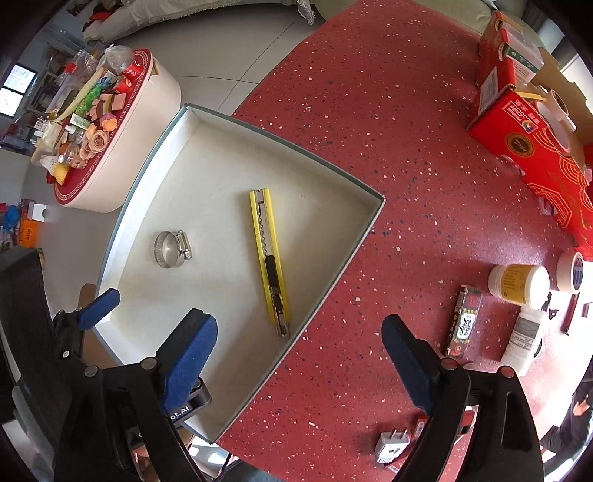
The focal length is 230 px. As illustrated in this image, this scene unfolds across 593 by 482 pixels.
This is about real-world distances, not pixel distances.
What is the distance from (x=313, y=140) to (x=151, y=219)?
18.5cm

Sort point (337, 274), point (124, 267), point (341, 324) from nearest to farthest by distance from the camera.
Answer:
point (337, 274) < point (341, 324) < point (124, 267)

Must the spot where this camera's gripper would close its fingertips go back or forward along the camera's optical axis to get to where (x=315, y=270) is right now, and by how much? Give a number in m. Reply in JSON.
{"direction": "forward", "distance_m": 0.053}

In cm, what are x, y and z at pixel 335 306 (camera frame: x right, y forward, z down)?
(3.1, 18.5, 4.5)

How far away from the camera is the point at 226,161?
0.637 ft

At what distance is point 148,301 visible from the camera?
207 mm

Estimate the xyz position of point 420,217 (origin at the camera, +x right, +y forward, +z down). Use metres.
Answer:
(0.104, 0.174, -0.031)

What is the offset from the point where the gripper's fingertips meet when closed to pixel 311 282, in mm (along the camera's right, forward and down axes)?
(10, 53, -13)

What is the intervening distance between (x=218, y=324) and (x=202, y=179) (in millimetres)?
138

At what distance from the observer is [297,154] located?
16.3 cm

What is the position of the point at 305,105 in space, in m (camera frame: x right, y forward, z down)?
(0.007, 0.190, -0.144)

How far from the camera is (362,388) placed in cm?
18.0

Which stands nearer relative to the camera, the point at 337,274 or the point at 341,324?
the point at 337,274

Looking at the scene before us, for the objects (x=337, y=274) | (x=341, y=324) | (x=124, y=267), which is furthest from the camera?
(x=124, y=267)

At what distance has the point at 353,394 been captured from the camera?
181 millimetres

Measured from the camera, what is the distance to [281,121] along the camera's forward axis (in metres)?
0.193

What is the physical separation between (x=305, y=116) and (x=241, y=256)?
0.470ft

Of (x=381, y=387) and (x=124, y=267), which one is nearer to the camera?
(x=381, y=387)

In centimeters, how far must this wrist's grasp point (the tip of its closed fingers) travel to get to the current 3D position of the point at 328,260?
6.4

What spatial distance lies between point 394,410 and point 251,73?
117.4 centimetres

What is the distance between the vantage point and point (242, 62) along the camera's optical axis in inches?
30.94

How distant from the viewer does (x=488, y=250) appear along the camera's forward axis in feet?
0.532

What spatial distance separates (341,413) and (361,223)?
7.19 inches

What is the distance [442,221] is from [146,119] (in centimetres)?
90.3

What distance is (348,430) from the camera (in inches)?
7.13

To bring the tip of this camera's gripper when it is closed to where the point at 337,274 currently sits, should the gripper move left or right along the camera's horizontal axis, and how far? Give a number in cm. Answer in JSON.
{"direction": "right", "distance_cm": 2.6}

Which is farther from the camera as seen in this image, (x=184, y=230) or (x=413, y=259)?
(x=184, y=230)
